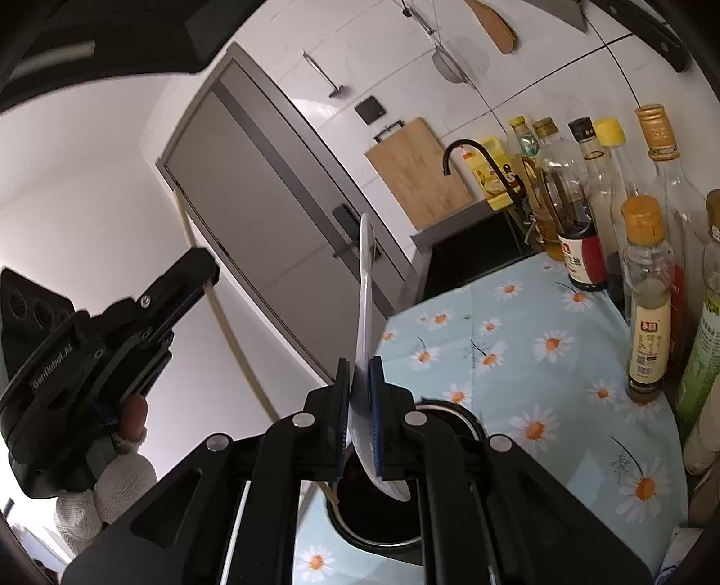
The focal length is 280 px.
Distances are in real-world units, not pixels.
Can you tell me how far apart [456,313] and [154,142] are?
1.89 m

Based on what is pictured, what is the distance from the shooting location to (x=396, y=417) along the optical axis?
8.3 cm

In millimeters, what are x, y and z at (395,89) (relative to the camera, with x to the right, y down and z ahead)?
(133, -741, 771)

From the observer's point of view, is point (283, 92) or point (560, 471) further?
point (283, 92)

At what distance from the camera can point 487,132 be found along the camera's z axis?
2.488ft

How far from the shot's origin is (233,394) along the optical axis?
1.33m

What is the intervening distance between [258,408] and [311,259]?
883 millimetres

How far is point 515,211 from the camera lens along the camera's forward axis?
0.75 m

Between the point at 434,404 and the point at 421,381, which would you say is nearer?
the point at 434,404

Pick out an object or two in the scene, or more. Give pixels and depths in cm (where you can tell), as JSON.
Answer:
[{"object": "daisy-print cloth", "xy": [540, 360], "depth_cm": 30.3}, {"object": "chopstick", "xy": [225, 323]}, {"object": "white plastic spoon", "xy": [366, 287]}]

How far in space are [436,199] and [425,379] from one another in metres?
0.73

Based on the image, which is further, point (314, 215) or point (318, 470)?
point (314, 215)

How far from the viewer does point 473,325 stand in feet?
1.53

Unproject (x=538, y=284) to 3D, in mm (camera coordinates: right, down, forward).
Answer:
(329, -26, 425)

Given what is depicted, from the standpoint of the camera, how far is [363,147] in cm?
93.3

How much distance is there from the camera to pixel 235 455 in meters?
0.07

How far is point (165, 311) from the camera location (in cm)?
10.5

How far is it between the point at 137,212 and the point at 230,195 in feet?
2.01
